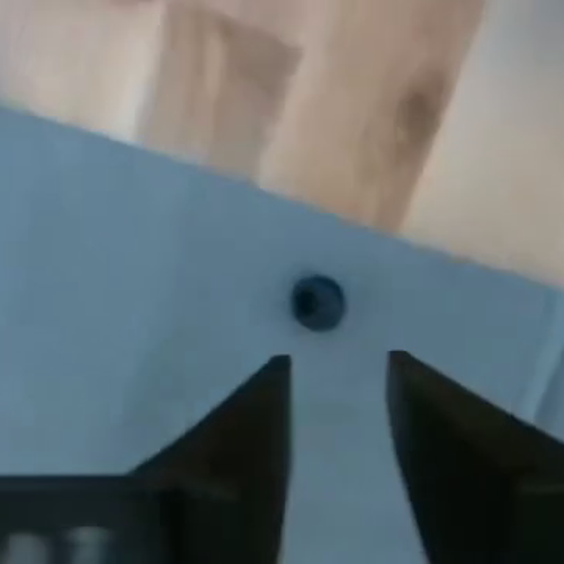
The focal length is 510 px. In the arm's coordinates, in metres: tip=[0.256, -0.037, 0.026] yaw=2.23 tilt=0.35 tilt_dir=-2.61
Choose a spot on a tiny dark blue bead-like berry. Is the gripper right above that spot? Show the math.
Tiny dark blue bead-like berry: pixel (317, 303)
Going straight down, the gripper lands at: (320, 352)
Gap right in the picture ≈ 0.000 m
Gap up in the picture ≈ 0.014 m
Picture right, in the arm's axes = (cos(yaw), sin(yaw)) = (cos(2.23), sin(2.23)) = (-0.612, 0.790)
Picture up, in the arm's axes = (-sin(yaw), cos(yaw)) = (-0.790, -0.612)
Move = gap right × picture right + gap up × picture up = 0.000 × (-0.612, 0.790) + 0.014 × (-0.790, -0.612) = (-0.011, -0.009) m
New position = tip + move = (0.256, -0.037) + (-0.011, -0.009) = (0.245, -0.046) m
Distance to move = √((-0.011)² + (-0.009)²) = 0.014 m
Lined up (within 0.02 m)? 0.014 < 0.02, so yes
